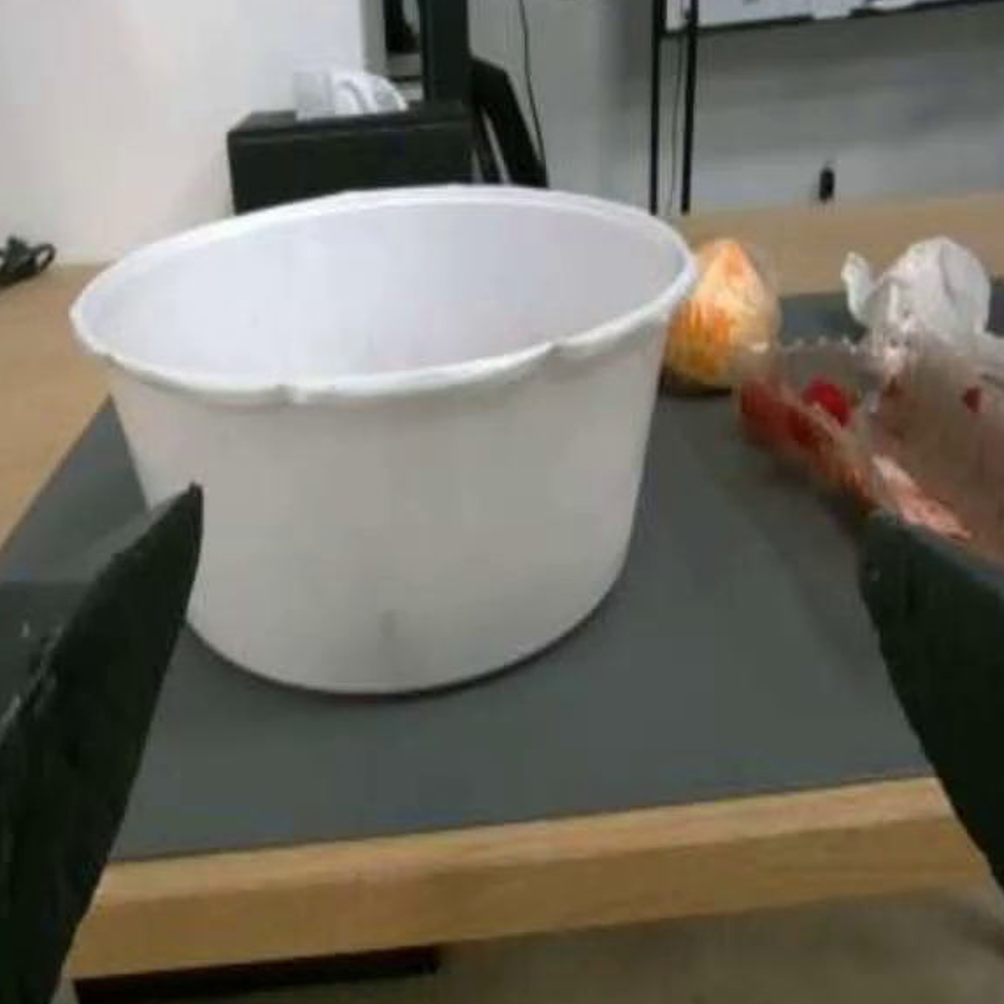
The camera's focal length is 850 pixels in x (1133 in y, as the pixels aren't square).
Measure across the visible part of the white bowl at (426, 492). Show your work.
True size: about 21.9 cm
Opposite edges: (361, 192), (467, 681)
Size in pixels = sqrt((467 - 361)^2 + (681 - 192)^2) = 500 px
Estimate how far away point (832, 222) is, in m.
0.761
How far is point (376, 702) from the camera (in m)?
0.295
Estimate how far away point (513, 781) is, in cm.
26.4
